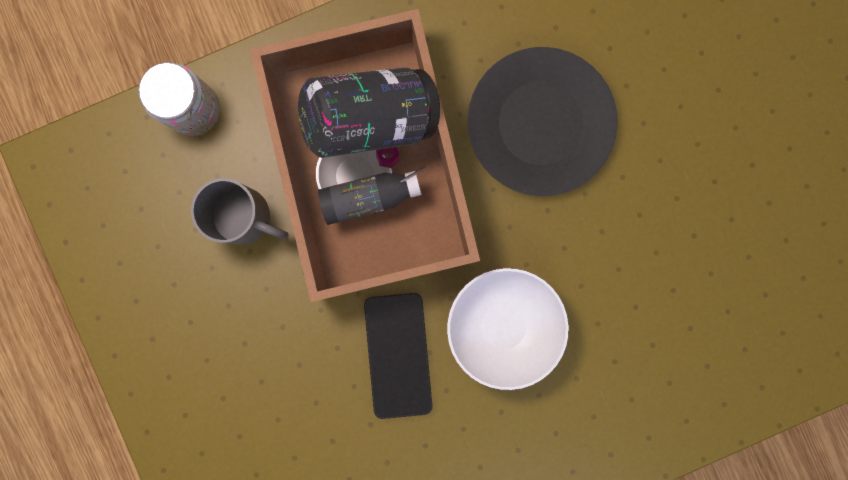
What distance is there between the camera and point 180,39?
6.332 ft

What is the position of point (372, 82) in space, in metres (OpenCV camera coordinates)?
(-0.057, -0.174, 1.110)

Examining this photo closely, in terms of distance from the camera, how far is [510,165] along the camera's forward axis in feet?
4.149

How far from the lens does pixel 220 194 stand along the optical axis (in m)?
1.255

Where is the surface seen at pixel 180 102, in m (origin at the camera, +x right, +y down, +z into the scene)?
(-0.277, -0.157, 1.142)

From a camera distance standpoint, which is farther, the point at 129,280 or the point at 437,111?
the point at 129,280

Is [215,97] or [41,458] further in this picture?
[41,458]

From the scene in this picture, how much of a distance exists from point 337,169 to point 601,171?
33.5 centimetres

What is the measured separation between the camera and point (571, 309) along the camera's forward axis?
1.269m

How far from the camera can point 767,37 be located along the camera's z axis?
1.280 meters

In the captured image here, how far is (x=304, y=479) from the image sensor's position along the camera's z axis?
1262 mm

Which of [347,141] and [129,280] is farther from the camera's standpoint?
[129,280]

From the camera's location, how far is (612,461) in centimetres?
126.3

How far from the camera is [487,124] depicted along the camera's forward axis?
1.266 meters

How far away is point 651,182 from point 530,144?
0.161m

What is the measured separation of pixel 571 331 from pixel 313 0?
96.6 centimetres

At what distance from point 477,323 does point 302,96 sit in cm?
36.2
